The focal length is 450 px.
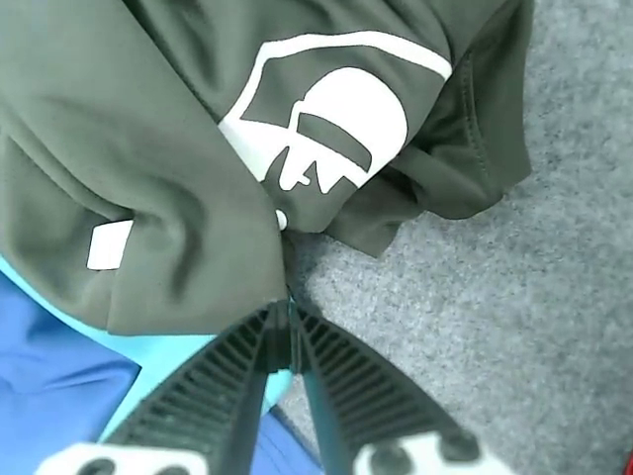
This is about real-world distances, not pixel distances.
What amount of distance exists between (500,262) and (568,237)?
2.9 centimetres

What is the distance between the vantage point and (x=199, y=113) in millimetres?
124

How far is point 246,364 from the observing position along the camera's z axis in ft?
0.332

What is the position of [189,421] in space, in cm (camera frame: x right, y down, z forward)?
(-2.4, 3.5, 8.5)

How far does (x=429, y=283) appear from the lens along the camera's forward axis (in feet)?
0.631

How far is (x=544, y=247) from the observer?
0.188 m

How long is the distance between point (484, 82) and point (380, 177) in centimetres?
5.1

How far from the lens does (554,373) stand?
0.646ft

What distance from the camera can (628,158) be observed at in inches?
7.13

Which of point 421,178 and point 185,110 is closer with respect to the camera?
point 185,110

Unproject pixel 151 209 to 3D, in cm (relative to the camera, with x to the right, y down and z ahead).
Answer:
(-4.7, -0.9, 12.9)

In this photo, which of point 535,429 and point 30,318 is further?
point 535,429

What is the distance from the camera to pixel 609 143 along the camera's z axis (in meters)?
0.181

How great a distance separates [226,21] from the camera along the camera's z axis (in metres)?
0.128

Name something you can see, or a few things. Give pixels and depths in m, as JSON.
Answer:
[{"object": "cyan shirt", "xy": [148, 347], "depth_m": 0.166}, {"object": "dark shirt", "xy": [148, 149], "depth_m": 0.125}]

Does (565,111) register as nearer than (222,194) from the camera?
No

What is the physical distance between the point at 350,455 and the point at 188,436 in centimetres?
3.0

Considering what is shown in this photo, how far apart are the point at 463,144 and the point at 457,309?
71mm
